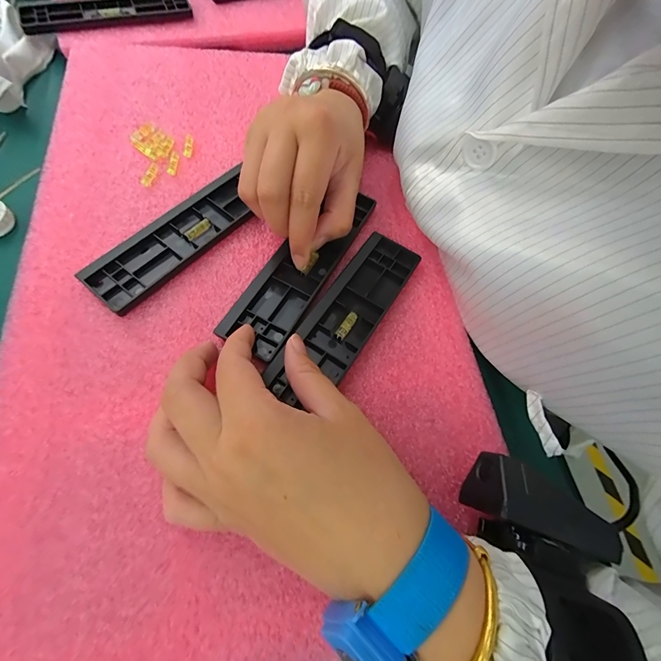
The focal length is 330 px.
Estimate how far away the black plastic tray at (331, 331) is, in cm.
22.6
